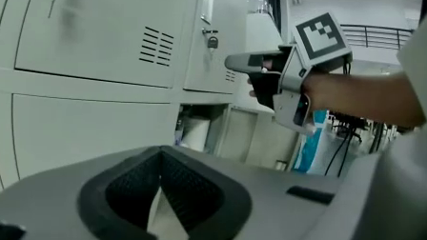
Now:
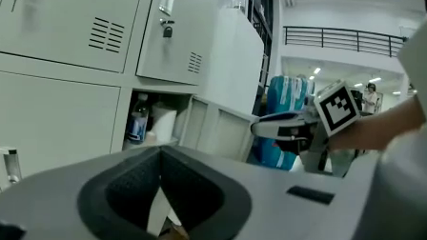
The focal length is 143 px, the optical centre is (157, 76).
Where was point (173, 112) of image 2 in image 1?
[207, 122]
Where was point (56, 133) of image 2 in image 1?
hidden
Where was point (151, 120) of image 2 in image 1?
[184, 132]
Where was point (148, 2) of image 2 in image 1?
[192, 10]
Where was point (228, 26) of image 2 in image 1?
[258, 32]
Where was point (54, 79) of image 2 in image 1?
[101, 101]
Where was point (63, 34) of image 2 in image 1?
[110, 47]
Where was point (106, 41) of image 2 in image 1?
[156, 54]
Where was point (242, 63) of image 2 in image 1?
hidden
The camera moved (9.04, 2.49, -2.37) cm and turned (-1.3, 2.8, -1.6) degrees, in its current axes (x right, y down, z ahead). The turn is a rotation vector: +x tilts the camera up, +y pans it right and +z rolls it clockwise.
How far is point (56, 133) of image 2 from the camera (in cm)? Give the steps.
Same point in image 1: hidden, so can't triangulate
Depth ≈ 23.8 cm
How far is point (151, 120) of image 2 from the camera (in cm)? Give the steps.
Same point in image 1: (184, 132)
Lens distortion: small
With the camera's turn undone = (184, 132) rotated by (1.3, -2.8, 1.6) degrees = (175, 128)
Parallax in x = 175 - 151 = 24 px
Pixels from centre = 175 - 157 = 18 px
Depth = (focal length · move right - pixels from centre · move ahead) / parallax = (143 · 9.04 - 18 · (-2.37)) / 24 = (1292.72 - (-42.66)) / 24 = 1335.38 / 24 = 55.6 cm
